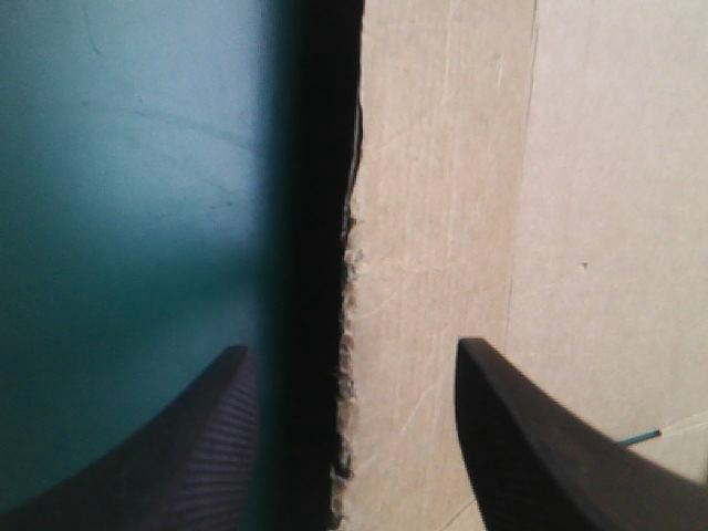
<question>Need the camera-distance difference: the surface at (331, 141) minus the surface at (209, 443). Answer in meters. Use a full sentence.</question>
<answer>The extra depth of the surface at (331, 141) over the surface at (209, 443) is 0.084 meters.</answer>
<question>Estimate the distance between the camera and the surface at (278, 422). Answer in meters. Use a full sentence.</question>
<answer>The scene depth at the surface at (278, 422) is 0.177 meters.</answer>
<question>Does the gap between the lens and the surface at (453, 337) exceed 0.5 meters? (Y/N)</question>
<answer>N.</answer>
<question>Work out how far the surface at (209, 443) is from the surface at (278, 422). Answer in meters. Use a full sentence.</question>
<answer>Measured point to point, the surface at (209, 443) and the surface at (278, 422) are 0.096 meters apart.</answer>
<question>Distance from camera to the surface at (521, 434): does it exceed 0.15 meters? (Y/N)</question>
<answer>N.</answer>
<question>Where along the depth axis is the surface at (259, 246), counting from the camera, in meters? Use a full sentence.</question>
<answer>The scene depth at the surface at (259, 246) is 0.165 meters.</answer>
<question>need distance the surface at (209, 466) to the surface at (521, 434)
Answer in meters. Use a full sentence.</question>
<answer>The surface at (209, 466) and the surface at (521, 434) sit about 0.047 meters from each other.</answer>
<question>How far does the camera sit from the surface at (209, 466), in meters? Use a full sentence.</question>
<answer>The surface at (209, 466) has a depth from the camera of 0.085 meters.</answer>
